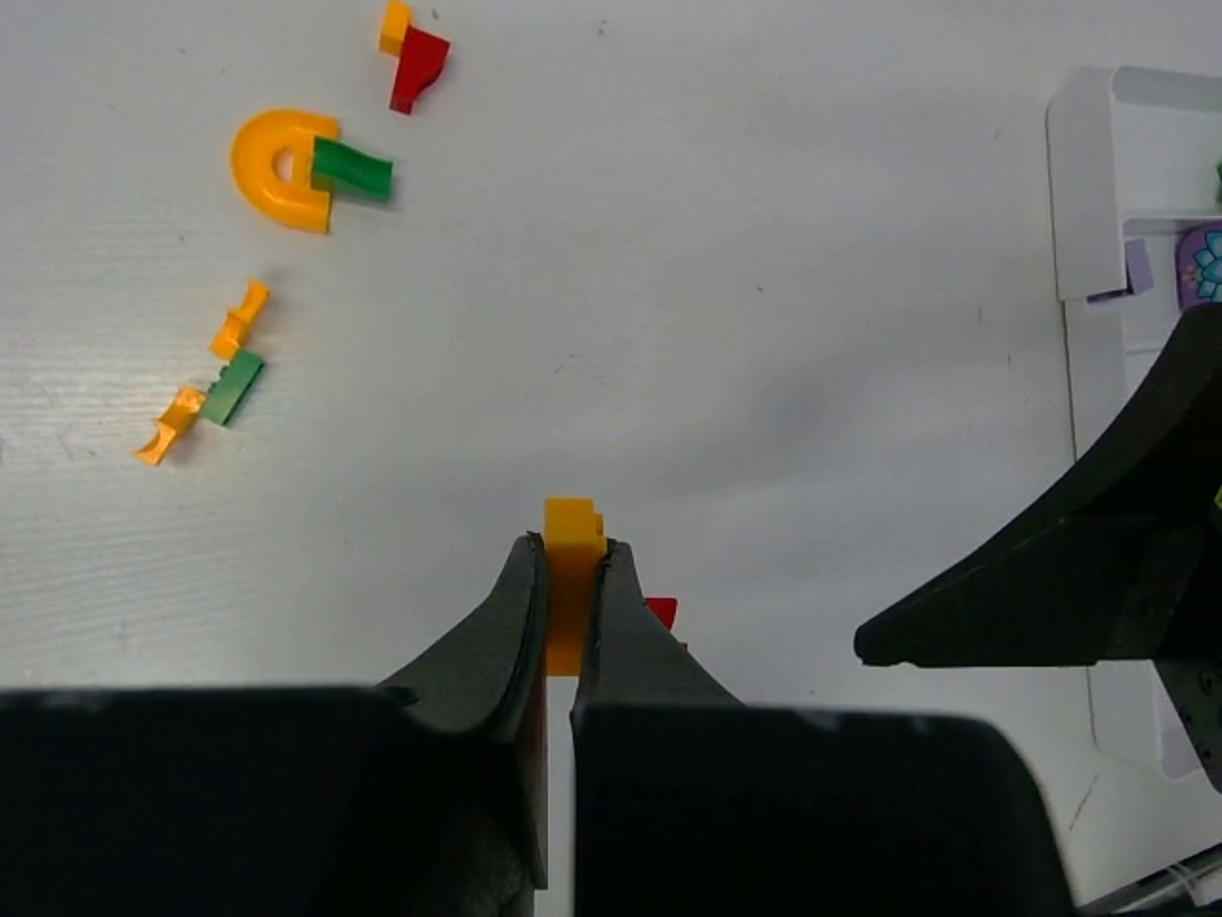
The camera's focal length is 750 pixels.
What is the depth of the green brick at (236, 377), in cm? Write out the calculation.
Real span: about 3.1 cm
Endpoints: (210, 420), (251, 353)
Span in the image = sqrt((251 - 210)^2 + (420 - 353)^2) = 79 px
Depth = focal length * real span / span in the image = 750 * 3.1 / 79 = 29.4 cm
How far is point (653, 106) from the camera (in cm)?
37.8
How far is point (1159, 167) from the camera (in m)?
0.512
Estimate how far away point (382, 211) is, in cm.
33.2
